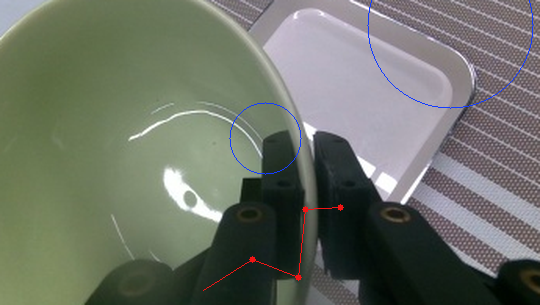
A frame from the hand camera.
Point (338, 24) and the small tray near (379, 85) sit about 58 mm from each other.
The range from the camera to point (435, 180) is 209 mm.
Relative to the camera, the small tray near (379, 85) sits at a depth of 230 mm.
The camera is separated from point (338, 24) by 249 mm.
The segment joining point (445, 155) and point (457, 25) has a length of 95 mm.
